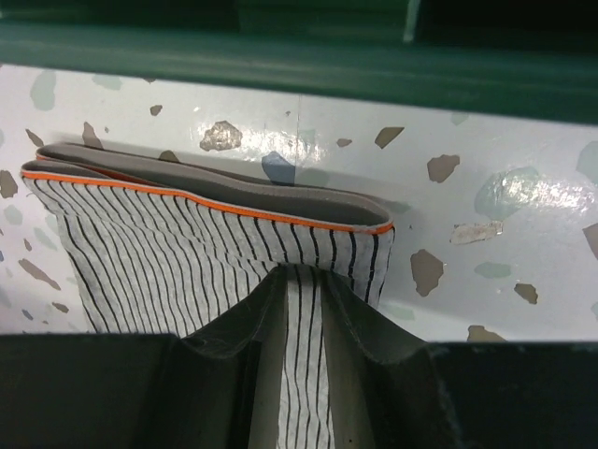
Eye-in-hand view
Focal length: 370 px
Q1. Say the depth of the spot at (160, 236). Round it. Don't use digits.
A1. Seventeen centimetres.

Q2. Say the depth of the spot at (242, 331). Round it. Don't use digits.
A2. Eight centimetres.

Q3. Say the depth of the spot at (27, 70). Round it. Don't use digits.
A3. Sixteen centimetres.

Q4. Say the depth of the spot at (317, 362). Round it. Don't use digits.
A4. Seventeen centimetres.

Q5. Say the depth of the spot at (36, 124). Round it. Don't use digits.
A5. Seventeen centimetres.

